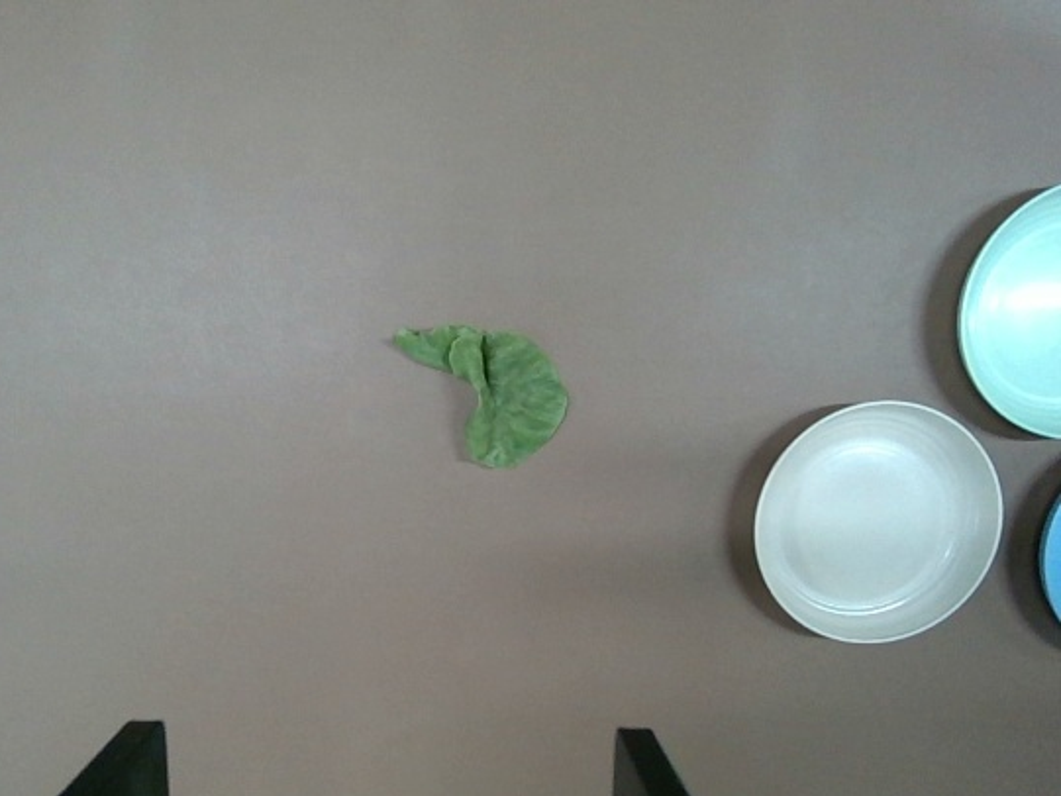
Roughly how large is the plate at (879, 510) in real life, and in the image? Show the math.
True span ≈ 19.7 cm
Edges: (756, 522), (1001, 522)
Apparent span = 1001 − 756 = 245 px
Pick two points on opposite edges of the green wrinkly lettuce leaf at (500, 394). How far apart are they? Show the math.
True span ≈ 11.8 cm
Edges: (455, 326), (537, 448)
Apparent span = √((537 − 455)² + (448 − 326)²) = 147 px
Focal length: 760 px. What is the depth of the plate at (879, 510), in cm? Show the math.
Depth = focal length × true span ÷ apparent span = 760 × 19.7 ÷ 245 = 61.1 cm
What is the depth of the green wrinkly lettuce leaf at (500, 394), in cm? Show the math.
Depth = focal length × true span ÷ apparent span = 760 × 11.8 ÷ 147 = 61.0 cm
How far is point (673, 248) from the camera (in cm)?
59.6
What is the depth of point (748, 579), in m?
0.64
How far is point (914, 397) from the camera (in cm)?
61.0
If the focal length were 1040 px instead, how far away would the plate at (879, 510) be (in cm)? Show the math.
Depth = focal length × true span ÷ apparent span = 1040 × 19.7 ÷ 245 = 83.6 cm
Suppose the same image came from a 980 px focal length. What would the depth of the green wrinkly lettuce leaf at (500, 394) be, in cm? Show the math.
Depth = focal length × true span ÷ apparent span = 980 × 11.8 ÷ 147 = 78.7 cm
